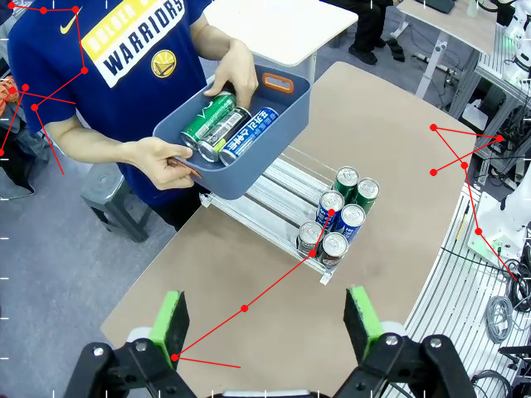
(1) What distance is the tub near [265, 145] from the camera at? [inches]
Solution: Roughly 20.0 inches.
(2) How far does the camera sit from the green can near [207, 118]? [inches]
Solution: Roughly 21.2 inches.
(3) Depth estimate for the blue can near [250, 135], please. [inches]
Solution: Roughly 20.3 inches.
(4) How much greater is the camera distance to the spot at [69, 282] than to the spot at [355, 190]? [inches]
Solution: Roughly 35.1 inches.
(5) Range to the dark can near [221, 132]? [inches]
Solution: Roughly 20.9 inches.
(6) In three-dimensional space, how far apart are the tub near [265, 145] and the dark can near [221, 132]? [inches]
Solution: Roughly 3.5 inches.
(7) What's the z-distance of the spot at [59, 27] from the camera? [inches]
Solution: Roughly 14.0 inches.
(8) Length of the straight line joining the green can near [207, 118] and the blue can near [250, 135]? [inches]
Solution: Roughly 3.7 inches.
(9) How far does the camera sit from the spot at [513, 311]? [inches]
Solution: Roughly 27.4 inches.
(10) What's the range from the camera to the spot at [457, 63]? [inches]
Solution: Roughly 94.8 inches.
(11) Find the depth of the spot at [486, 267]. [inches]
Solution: Roughly 31.1 inches.
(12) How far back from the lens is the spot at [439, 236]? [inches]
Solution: Roughly 28.0 inches.
